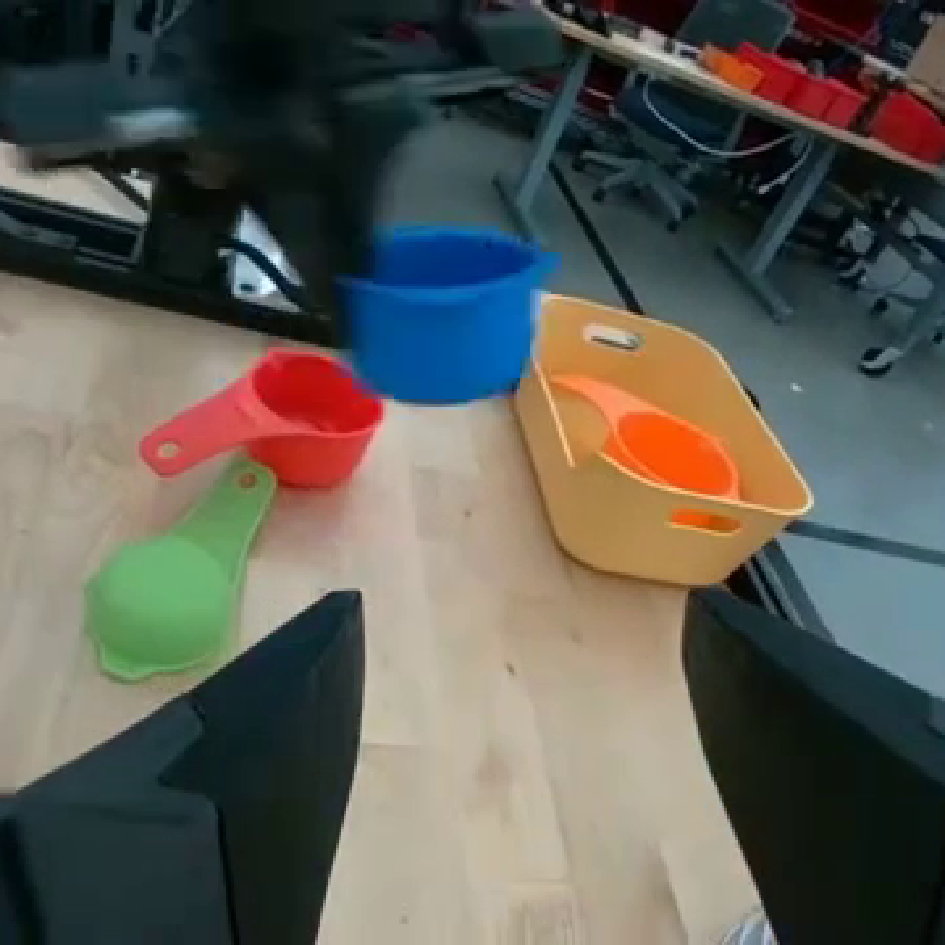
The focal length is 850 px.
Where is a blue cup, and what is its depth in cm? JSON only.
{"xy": [444, 303], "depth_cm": 27.4}
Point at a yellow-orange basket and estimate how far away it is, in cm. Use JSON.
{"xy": [612, 513], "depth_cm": 46.4}
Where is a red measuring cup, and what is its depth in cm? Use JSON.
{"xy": [269, 416], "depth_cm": 42.5}
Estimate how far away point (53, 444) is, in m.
0.43
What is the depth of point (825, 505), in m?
2.47
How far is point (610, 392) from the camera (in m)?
0.55
